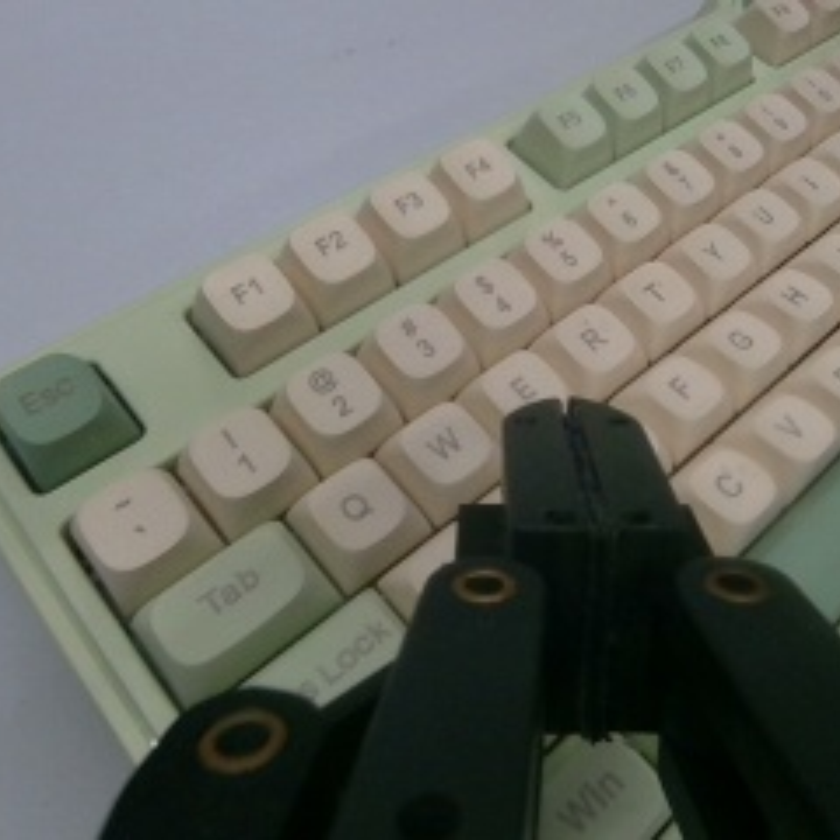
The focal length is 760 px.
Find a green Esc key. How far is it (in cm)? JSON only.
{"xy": [64, 418], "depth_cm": 12.4}
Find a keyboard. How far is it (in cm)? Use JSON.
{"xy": [834, 236], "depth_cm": 17.2}
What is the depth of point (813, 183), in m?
0.18
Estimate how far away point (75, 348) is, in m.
0.14
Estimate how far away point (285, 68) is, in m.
0.25
